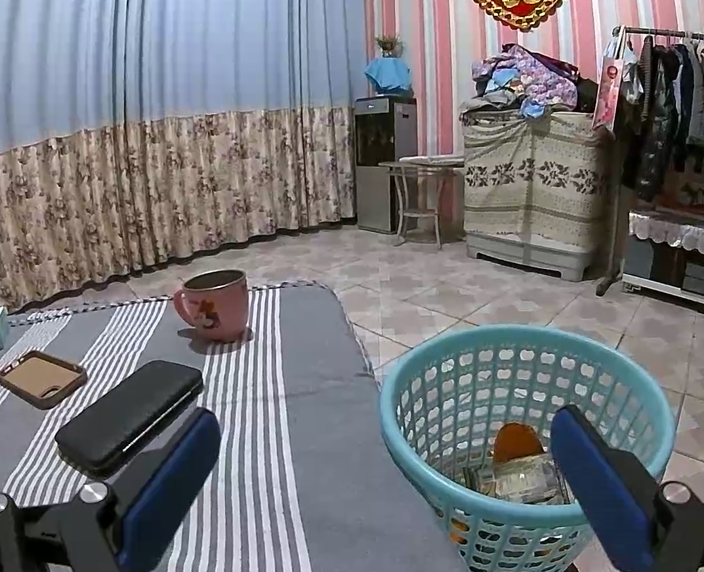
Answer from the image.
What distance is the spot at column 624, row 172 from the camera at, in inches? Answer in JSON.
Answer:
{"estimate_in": 65.2}
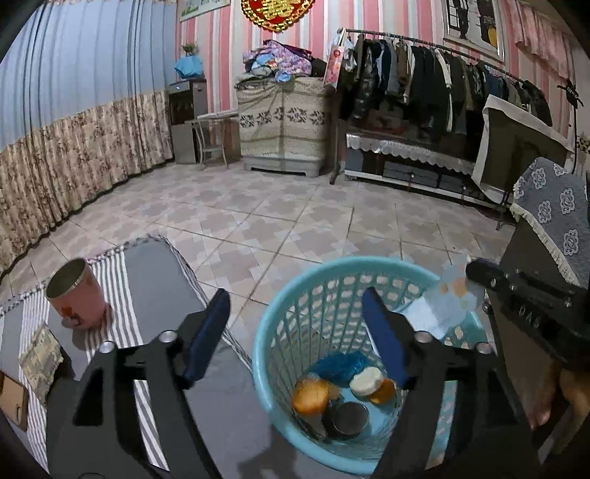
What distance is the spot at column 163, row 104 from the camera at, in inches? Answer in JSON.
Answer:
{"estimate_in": 80.8}
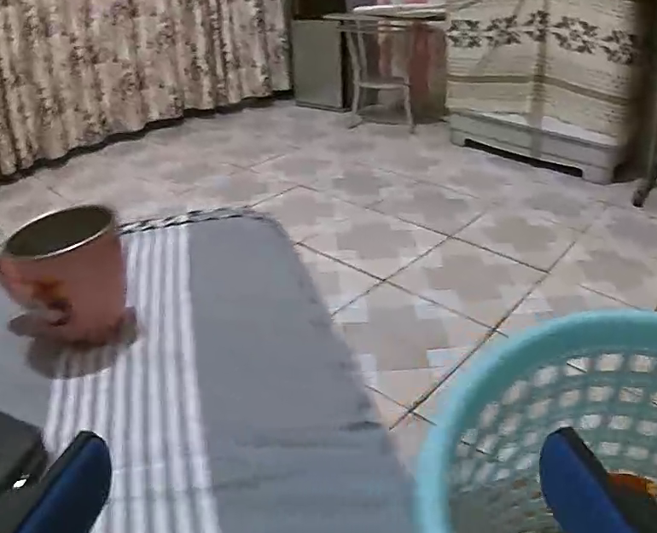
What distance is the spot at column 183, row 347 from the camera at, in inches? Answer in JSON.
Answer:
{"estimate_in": 11.7}
